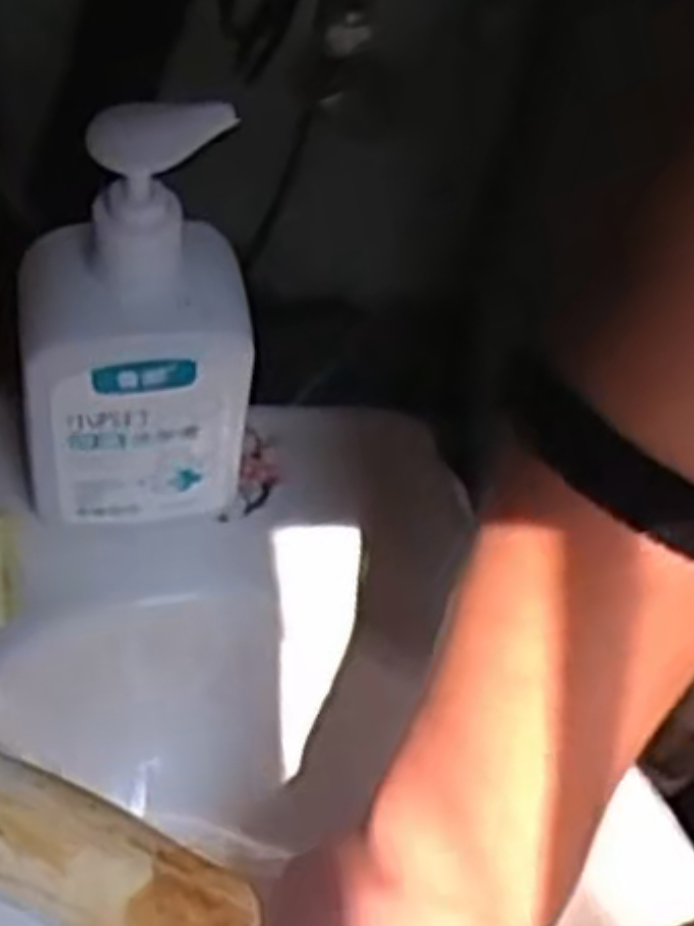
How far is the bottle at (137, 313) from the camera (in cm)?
49.6
